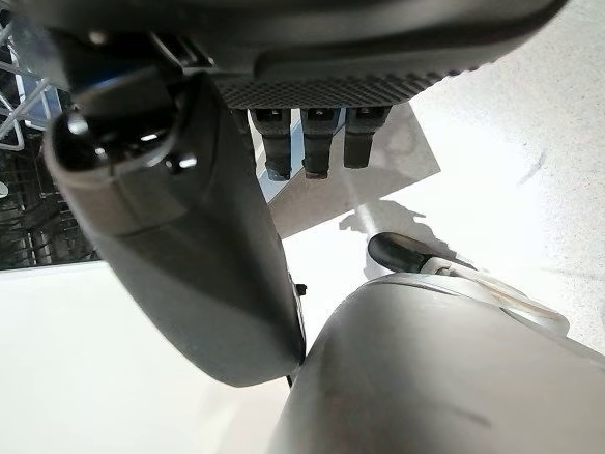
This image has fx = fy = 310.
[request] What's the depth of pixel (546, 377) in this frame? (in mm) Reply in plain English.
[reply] Close to 112 millimetres.
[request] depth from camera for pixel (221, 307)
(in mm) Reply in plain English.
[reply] Somewhere near 67 millimetres.
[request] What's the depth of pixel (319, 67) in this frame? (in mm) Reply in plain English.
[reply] Approximately 59 millimetres.
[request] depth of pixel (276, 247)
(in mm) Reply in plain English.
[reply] That's 76 millimetres.
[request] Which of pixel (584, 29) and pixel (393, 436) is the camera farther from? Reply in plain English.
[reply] I think pixel (584, 29).
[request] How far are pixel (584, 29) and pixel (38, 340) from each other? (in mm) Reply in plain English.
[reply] I get 970 millimetres.
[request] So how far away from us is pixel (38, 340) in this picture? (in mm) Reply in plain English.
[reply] Roughly 295 millimetres.
